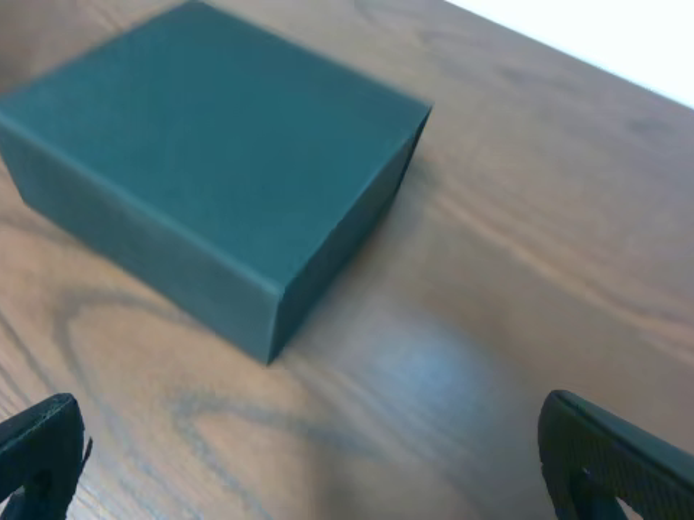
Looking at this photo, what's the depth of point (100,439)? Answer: ~9.0 in.
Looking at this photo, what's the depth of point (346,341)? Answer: ~11.5 in.
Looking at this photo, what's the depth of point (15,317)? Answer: ~10.1 in.
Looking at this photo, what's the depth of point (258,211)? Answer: ~9.1 in.
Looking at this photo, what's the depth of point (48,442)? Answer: ~3.1 in.
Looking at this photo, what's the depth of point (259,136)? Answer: ~10.3 in.
